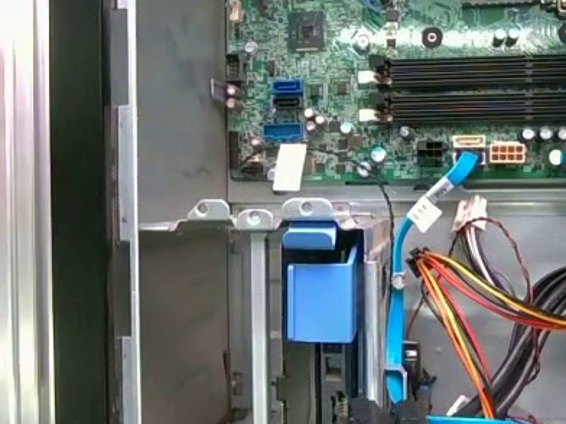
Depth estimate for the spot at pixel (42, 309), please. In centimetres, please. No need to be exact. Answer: 40
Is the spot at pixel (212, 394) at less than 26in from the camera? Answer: Yep.
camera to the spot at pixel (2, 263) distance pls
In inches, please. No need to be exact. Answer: 16
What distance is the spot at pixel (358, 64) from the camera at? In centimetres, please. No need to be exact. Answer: 33
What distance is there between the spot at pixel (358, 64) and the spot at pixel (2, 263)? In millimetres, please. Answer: 273
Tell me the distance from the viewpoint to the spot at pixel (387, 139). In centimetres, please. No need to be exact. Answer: 32
